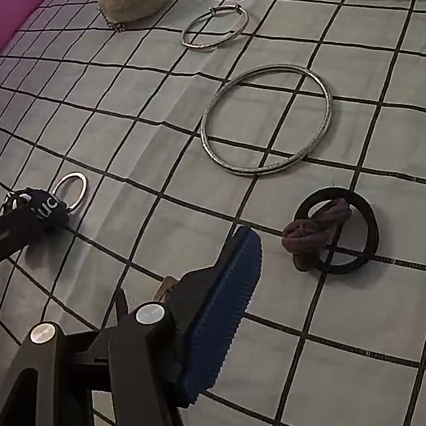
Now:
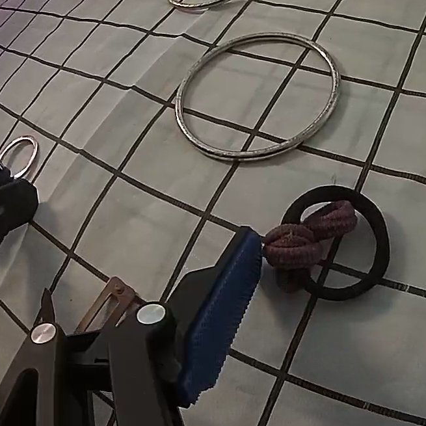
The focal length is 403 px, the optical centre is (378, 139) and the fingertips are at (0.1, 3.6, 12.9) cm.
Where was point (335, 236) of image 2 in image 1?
[336, 225]
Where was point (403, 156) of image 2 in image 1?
[385, 157]
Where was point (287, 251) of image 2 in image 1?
[299, 240]
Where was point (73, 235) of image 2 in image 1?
[129, 248]
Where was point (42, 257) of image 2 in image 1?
[104, 268]
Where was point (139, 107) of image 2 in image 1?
[170, 139]
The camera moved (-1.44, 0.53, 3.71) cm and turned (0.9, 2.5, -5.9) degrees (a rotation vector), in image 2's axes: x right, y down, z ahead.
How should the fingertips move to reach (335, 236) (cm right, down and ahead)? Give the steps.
Match in image 1: (336, 225)
Lens distortion: small
With the camera's turn undone = (336, 225) rotated by (-0.9, -2.5, 5.9) degrees = (309, 226)
Disparity in x = 309 - 335 = -26 px
Pixels from centre = 309 - 378 = -69 px
Depth = (focal length · move right - pixels from centre · move ahead) / disparity = (403 · (-1.44) - (-69) · 3.71) / (-26) = (-580.32 - (-255.99)) / (-26) = -324.33 / (-26) = 12.5 cm
Right of the camera = (x - centre x) · depth / focal length = (335 - 378) · 12.5 / 403 = -1.3 cm
Down from the camera = (y - centre y) · depth / focal length = (236 - 139) · 12.5 / 403 = 3.0 cm
Offset = (right, down, depth) - fingertips = (-1.3, 3.0, 12.5) - (0.1, 3.6, 12.9) = (-1.4, -0.6, -0.4) cm
Would the fingertips close on that exact spot? yes
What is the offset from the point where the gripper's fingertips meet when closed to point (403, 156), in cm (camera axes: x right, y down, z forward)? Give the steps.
Match in image 1: (385, 157)
Lens distortion: small
With the camera's turn undone = (385, 157) rotated by (-0.9, -2.5, 5.9) degrees = (365, 163)
Disparity in x = 365 - 403 = -38 px
Pixels from centre = 365 - 378 = -13 px
Depth = (focal length · move right - pixels from centre · move ahead) / disparity = (403 · (-1.44) - (-13) · 3.71) / (-38) = (-580.32 - (-48.23)) / (-38) = -532.09 / (-38) = 14.0 cm
Right of the camera = (x - centre x) · depth / focal length = (403 - 378) · 14.0 / 403 = 0.9 cm
Down from the camera = (y - centre y) · depth / focal length = (156 - 139) · 14.0 / 403 = 0.6 cm
Offset = (right, down, depth) - fingertips = (0.9, 0.6, 14.0) - (0.1, 3.6, 12.9) = (0.8, -3.0, 1.1) cm
Would the fingertips close on that exact spot? no
